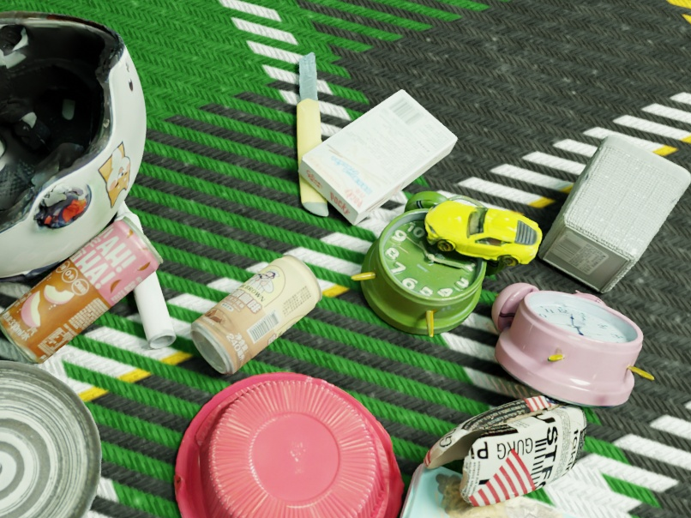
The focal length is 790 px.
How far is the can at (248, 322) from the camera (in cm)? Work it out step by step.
Edges: (201, 355), (311, 270)
Physical size across the line of sight ≈ 12.6 cm
Size in the image = √((311 - 201)² + (355 - 270)²) = 139 px
Depth = focal length × physical size / size in the image = 790 × 12.6 / 139 = 71.6 cm
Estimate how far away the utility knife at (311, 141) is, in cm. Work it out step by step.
Edges: (302, 57), (315, 214)
Physical size across the line of sight ≈ 17.0 cm
Size in the image = √((315 - 302)² + (214 - 57)²) = 158 px
Depth = focal length × physical size / size in the image = 790 × 17.0 / 158 = 85.0 cm
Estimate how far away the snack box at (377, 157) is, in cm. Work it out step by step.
Edges: (324, 197), (431, 114)
Physical size across the line of sight ≈ 14.2 cm
Size in the image = √((431 - 324)² + (197 - 114)²) = 135 px
Depth = focal length × physical size / size in the image = 790 × 14.2 / 135 = 83.1 cm
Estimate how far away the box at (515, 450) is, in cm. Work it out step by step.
Edges: (429, 469), (571, 405)
Physical size across the line of sight ≈ 12.7 cm
Size in the image = √((571 - 429)² + (469 - 405)²) = 156 px
Depth = focal length × physical size / size in the image = 790 × 12.7 / 156 = 64.3 cm
